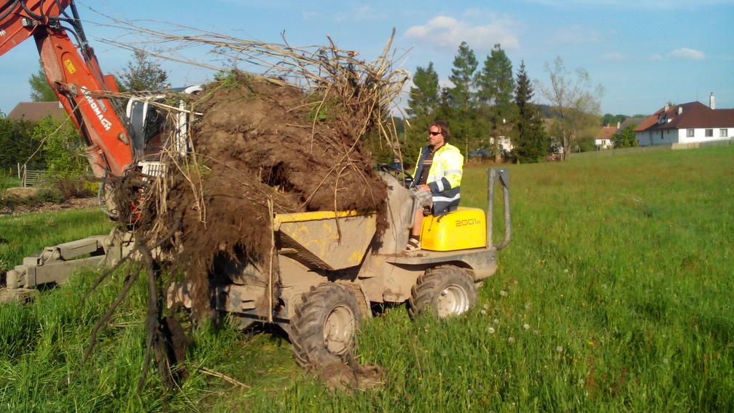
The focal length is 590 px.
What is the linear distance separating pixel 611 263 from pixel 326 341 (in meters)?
5.31

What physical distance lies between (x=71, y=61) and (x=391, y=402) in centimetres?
661

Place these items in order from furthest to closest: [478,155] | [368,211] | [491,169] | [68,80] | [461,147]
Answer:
[478,155] > [461,147] > [68,80] > [491,169] > [368,211]

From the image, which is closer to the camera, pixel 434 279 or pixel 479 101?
pixel 434 279

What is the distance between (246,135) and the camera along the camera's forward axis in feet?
16.5

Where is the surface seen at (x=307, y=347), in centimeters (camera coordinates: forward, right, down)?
(490, -49, 117)

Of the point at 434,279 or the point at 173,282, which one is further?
the point at 434,279

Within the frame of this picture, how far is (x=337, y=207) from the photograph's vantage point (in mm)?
5039

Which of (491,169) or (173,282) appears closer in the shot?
(173,282)

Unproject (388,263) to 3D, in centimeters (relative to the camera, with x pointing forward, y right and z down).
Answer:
(596, 22, 57)

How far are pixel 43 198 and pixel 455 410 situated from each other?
737 inches

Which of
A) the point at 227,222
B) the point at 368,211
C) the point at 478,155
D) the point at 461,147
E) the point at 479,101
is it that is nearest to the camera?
the point at 227,222

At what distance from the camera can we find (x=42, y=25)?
25.7 feet

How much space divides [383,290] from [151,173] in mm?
2475

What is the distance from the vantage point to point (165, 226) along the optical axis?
176 inches

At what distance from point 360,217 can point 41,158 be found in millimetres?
23180

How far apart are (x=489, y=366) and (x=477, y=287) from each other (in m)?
2.40

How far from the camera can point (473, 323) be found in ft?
18.9

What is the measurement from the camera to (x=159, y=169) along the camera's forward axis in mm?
4666

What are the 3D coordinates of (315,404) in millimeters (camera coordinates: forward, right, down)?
(4218, -368, 1406)

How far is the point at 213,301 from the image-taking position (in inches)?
210

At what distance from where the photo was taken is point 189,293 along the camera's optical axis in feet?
15.8

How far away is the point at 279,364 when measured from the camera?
5402 mm
